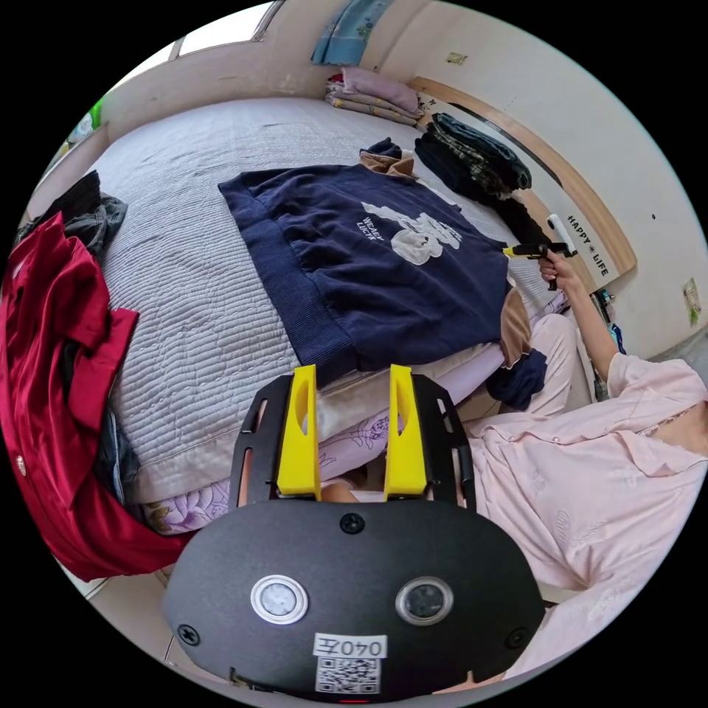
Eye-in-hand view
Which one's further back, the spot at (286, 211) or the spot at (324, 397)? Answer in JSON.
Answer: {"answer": "spot at (286, 211)"}
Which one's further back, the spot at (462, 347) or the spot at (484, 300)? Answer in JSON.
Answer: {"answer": "spot at (484, 300)"}
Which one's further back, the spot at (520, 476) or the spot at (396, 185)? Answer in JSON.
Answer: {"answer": "spot at (396, 185)"}
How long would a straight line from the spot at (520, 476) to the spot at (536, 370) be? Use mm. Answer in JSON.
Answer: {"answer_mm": 255}
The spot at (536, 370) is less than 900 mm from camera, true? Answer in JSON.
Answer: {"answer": true}
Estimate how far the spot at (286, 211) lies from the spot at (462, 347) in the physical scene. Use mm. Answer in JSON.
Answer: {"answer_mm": 353}
